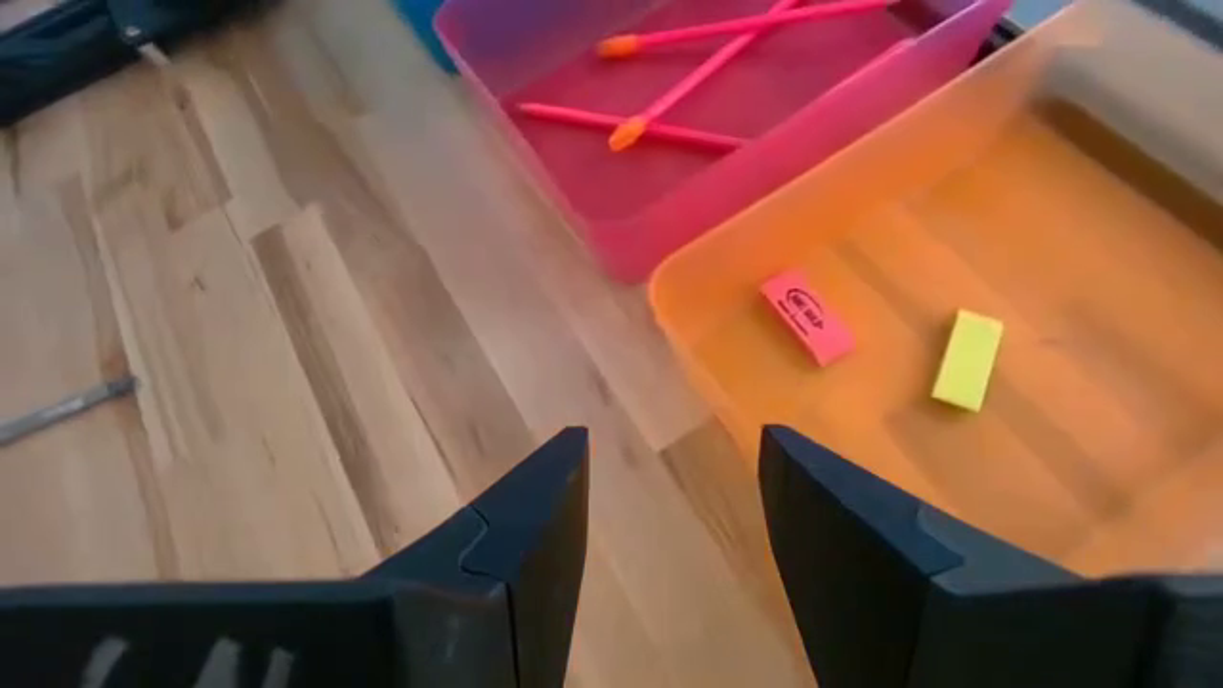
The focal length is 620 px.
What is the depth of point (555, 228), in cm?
34.7
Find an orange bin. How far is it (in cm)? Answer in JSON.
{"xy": [1071, 213], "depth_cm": 30.6}
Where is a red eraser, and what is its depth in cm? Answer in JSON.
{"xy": [807, 316], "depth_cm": 29.5}
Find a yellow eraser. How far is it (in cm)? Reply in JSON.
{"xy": [969, 360], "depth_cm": 27.6}
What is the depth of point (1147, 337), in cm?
27.7
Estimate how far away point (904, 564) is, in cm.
6.1
